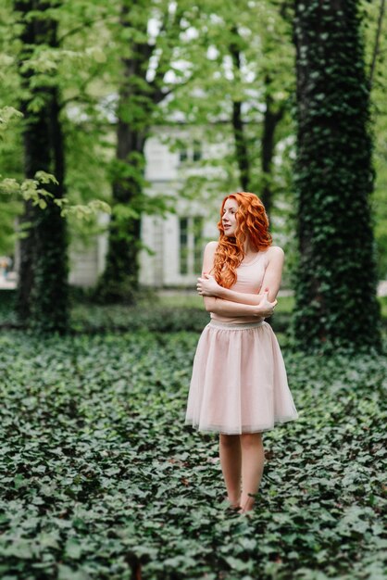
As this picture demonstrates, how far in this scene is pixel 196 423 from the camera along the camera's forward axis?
14.8 ft

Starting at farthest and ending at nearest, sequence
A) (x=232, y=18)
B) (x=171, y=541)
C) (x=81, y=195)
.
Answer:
(x=81, y=195), (x=232, y=18), (x=171, y=541)

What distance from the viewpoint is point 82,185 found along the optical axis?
17.7m

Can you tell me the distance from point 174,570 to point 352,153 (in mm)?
9002

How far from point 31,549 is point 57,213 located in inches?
437

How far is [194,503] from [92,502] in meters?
0.72

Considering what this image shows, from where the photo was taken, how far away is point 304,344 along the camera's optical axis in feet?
37.6

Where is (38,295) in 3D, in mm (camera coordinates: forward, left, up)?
(14180, 3274, -108)

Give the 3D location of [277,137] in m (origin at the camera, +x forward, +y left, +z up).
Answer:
(21.30, -2.66, 4.83)

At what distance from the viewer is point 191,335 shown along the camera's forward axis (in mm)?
15141

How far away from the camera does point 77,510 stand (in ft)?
14.5

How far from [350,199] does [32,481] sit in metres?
7.84

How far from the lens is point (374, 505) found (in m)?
4.57

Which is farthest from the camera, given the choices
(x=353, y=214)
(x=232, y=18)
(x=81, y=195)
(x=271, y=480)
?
(x=81, y=195)

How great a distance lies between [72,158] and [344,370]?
37.2 feet

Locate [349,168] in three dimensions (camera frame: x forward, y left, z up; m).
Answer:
(11.24, -2.61, 2.04)

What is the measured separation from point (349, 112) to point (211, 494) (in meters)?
8.11

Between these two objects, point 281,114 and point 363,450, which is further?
point 281,114

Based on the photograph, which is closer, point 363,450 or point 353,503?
point 353,503

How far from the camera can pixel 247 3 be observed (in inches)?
680

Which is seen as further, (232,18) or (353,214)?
(232,18)

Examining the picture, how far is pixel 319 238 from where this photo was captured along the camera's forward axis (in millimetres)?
11195

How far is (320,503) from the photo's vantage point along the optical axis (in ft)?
15.4
